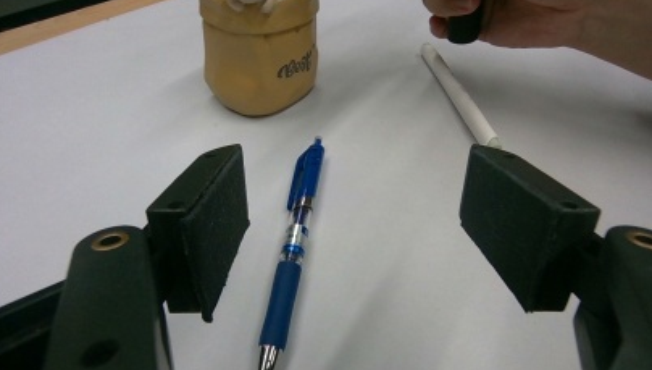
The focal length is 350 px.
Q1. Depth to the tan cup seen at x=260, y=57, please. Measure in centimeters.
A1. 22 centimeters.

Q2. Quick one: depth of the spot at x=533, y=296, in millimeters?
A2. 82 millimeters.

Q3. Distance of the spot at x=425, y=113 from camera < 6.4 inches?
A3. No.

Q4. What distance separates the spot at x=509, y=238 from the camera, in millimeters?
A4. 89 millimeters.

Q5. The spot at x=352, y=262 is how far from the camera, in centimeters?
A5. 18 centimeters.

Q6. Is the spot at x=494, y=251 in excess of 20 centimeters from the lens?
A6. No.

